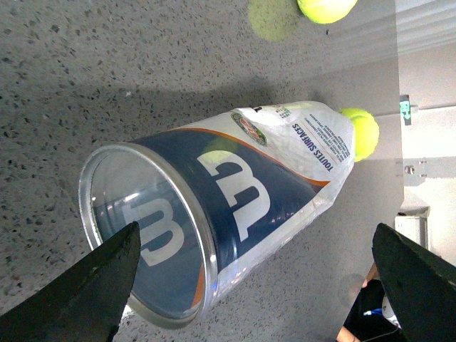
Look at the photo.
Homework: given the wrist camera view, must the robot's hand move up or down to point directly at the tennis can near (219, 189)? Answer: Head up to aim at the tennis can near (219, 189).
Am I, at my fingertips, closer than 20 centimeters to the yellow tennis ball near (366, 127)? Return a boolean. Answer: False
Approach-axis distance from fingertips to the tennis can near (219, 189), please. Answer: The tennis can near (219, 189): 1.1 centimeters.
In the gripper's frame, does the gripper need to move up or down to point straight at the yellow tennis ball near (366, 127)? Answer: To aim directly at the yellow tennis ball near (366, 127), the end effector must shift, in its own frame, down.
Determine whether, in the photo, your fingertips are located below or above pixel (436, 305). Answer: The fingertips appear above pixel (436, 305) in the photo.
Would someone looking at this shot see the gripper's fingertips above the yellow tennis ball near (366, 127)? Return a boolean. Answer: False.
